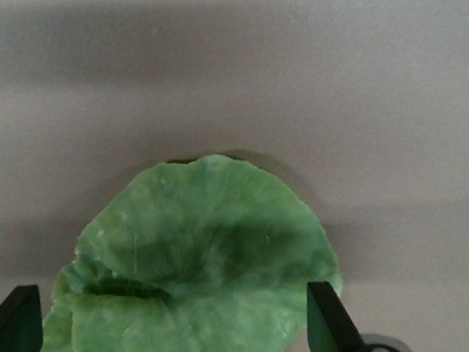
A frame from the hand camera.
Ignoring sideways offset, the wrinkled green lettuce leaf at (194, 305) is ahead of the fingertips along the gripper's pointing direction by 24 millimetres.
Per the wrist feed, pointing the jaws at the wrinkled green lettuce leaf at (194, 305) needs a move down.
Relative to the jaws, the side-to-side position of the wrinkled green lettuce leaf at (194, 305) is 7 millimetres to the right.
